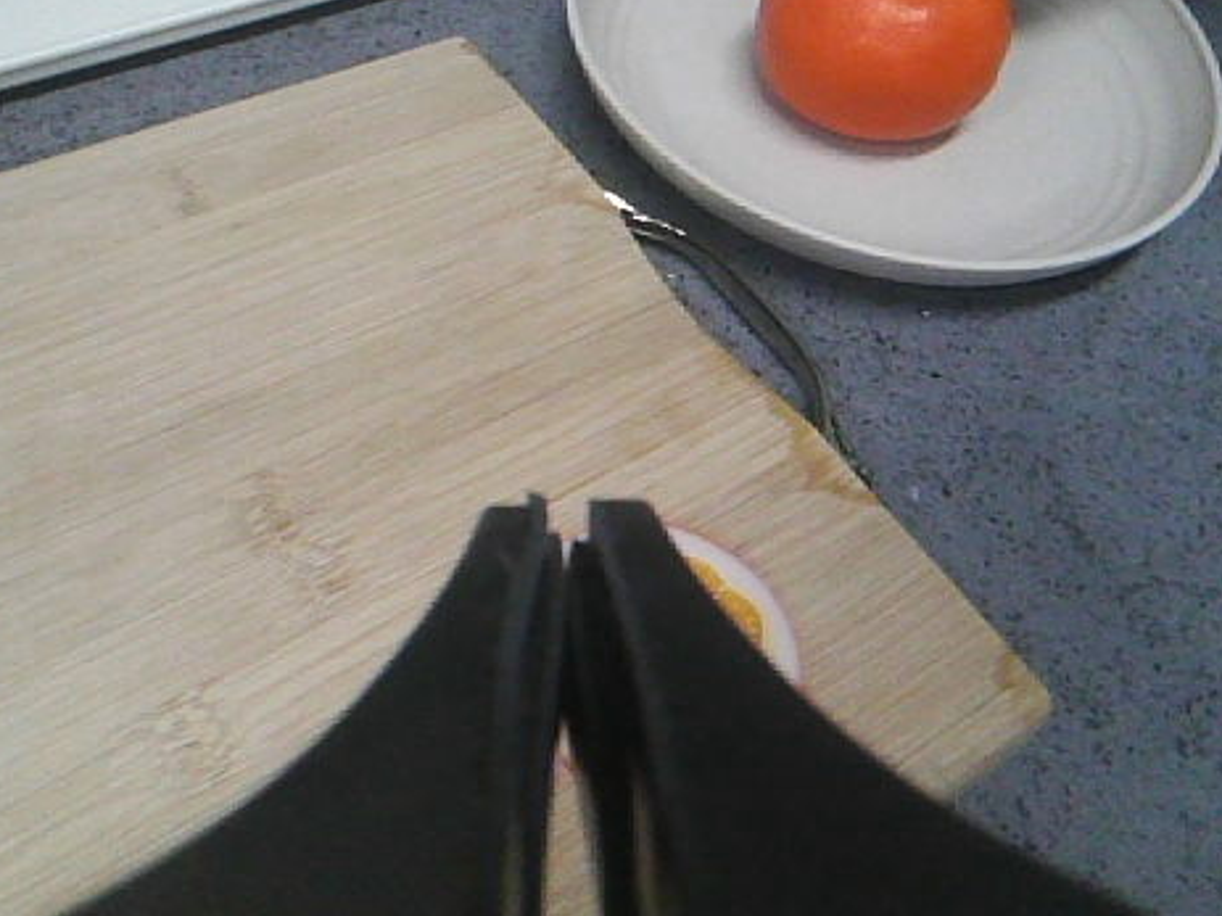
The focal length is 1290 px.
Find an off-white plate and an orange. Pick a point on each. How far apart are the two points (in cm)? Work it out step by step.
Off-white plate: at (1093, 146), depth ≈ 40.1 cm
Orange: at (888, 3), depth ≈ 35.7 cm
Difference across the image ≈ 8.2 cm
Depth difference = 40.1 - 35.7 = 4.4 cm
Distance = √(difference across the image² + depth difference²) = √(8.2² + 4.4²) = 9.3 cm
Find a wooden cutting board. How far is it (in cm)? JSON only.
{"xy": [114, 439], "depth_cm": 27.9}
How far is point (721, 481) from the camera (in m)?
0.287
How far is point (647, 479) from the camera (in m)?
0.285
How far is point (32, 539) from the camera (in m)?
0.262
